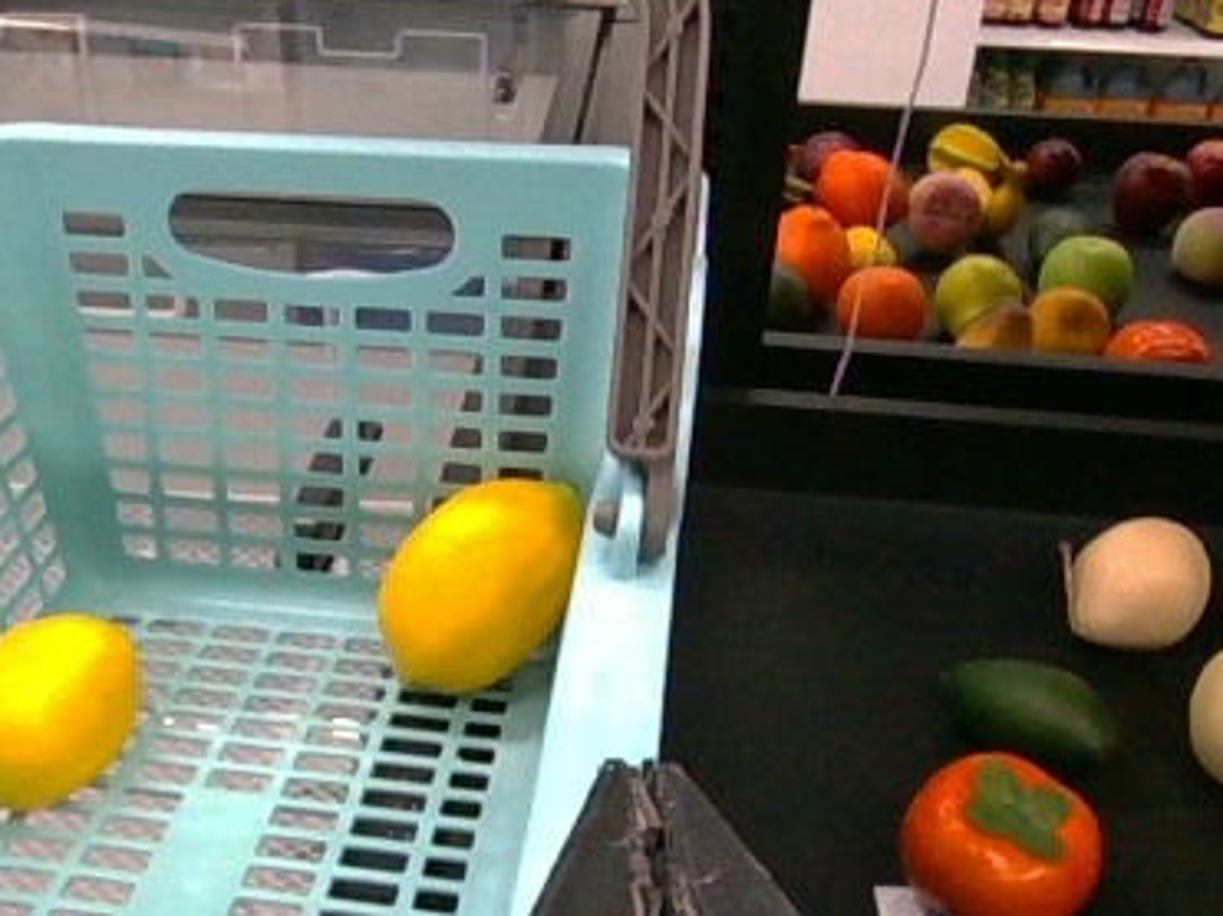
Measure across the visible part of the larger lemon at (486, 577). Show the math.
Real size ≈ 8.8 cm
Edge pixels: (396, 668), (573, 491)
Apparent size = √((573 - 396)² + (668 - 491)²) = 250 px
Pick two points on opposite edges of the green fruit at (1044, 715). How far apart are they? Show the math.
Real size ≈ 9.1 cm
Edge pixels: (943, 676), (1115, 743)
Apparent size = √((1115 - 943)² + (743 - 676)²) = 185 px
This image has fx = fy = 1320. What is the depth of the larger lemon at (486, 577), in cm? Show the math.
Distance = focal length · real size / apparent size = 1320 · 8.8 / 250 = 46.5 cm
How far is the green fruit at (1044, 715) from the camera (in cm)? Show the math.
Distance = focal length · real size / apparent size = 1320 · 9.1 / 185 = 64.9 cm
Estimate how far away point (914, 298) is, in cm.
112.4
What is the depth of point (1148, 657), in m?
0.77
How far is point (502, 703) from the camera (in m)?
0.48
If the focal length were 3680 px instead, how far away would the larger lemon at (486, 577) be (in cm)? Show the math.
Distance = focal length · real size / apparent size = 3680 · 8.8 / 250 = 129.5 cm
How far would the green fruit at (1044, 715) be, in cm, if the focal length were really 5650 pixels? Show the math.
Distance = focal length · real size / apparent size = 5650 · 9.1 / 185 = 277.9 cm
